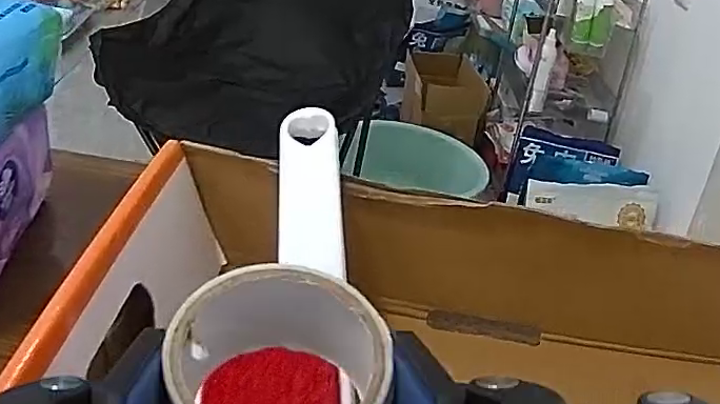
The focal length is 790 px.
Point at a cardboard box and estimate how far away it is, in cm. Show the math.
Location: (446, 97)
Opposite edges: (406, 83), (485, 107)
Span in the image = √((485 − 406)² + (107 − 83)²) = 83 px
True span ≈ 22.9 cm
Depth = focal length × true span ÷ span in the image = 790 × 22.9 ÷ 83 = 218.0 cm
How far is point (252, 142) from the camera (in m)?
1.402
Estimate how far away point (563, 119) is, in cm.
188.9
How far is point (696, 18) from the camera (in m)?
1.497
